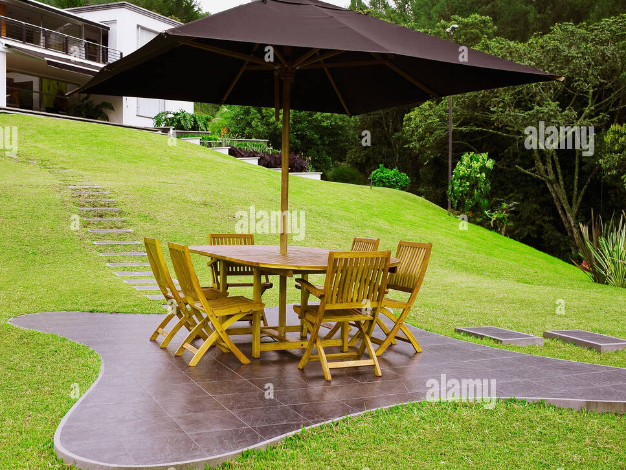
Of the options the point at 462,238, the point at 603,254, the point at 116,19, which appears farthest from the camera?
the point at 116,19

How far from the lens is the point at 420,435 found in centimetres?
410

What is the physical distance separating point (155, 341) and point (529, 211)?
2913 cm

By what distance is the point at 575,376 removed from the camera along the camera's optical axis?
5.39m

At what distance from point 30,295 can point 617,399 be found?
7.61 meters

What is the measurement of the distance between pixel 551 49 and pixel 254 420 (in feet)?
91.2

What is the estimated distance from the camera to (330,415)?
14.1 feet

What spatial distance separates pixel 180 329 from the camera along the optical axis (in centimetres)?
696

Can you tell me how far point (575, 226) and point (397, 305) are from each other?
26.6 m

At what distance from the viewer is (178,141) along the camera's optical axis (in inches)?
1091

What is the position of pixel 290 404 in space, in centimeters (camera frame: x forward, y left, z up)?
(448, 16, -124)

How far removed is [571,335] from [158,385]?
4872mm

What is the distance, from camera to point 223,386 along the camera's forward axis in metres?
4.83

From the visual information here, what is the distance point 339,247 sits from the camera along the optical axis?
1528cm

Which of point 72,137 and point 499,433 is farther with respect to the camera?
point 72,137

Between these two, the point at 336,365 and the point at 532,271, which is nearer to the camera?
the point at 336,365

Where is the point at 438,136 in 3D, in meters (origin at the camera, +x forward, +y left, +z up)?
(31.00, -6.14, 4.83)

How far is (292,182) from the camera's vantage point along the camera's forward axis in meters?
23.5

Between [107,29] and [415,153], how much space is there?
19021 mm

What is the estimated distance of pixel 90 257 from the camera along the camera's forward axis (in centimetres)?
1209

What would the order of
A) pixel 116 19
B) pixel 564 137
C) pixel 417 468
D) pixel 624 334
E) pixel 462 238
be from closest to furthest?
1. pixel 417 468
2. pixel 624 334
3. pixel 462 238
4. pixel 564 137
5. pixel 116 19

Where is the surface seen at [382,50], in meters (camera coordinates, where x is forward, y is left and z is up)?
(4.30, -0.47, 1.26)

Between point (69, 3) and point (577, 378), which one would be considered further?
point (69, 3)
